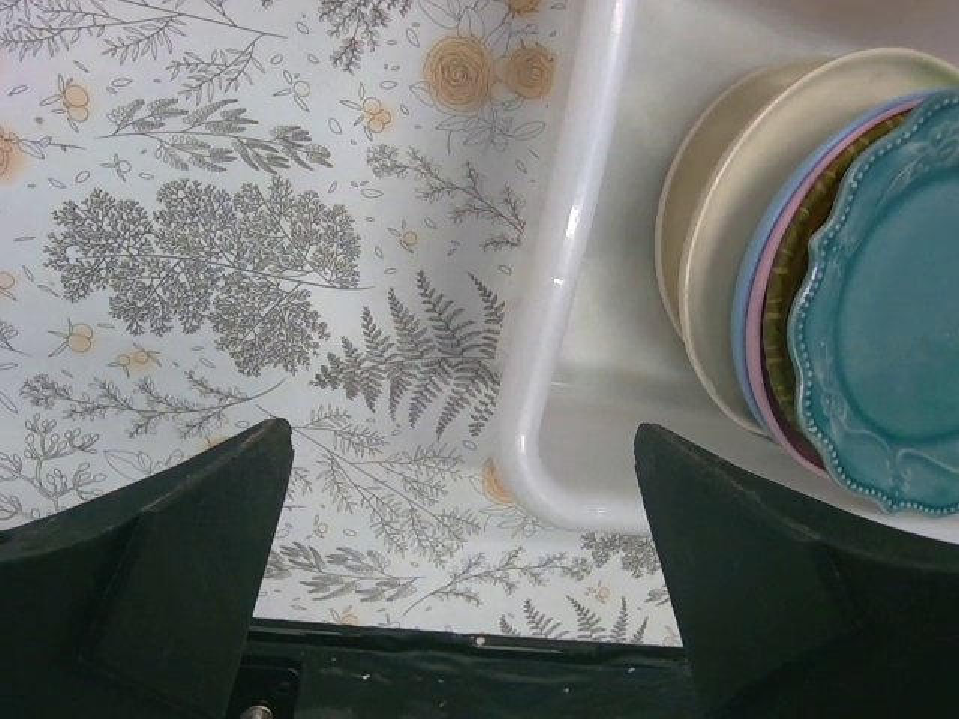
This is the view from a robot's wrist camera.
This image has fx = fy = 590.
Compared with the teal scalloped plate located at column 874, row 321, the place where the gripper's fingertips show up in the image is lower.
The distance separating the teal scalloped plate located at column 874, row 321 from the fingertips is 9.3 inches.
